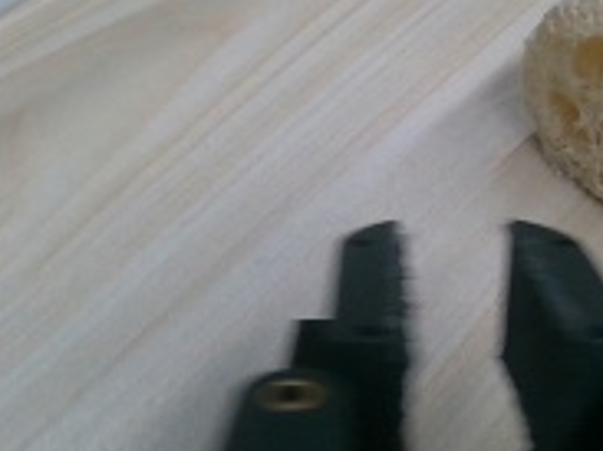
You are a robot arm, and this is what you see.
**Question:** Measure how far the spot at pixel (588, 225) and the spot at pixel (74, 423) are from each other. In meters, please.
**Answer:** Best guess: 0.110 m.

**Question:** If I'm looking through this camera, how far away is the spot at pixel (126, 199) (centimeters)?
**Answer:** Close to 15.8 cm.

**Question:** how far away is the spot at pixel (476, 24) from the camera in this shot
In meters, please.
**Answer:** Roughly 0.181 m from the viewpoint.

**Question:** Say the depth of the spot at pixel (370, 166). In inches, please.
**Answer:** 6.3 in, roughly.

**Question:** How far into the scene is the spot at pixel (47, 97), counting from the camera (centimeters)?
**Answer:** The camera is 17.4 cm from the spot at pixel (47, 97).

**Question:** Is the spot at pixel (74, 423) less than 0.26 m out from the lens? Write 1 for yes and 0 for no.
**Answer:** 1

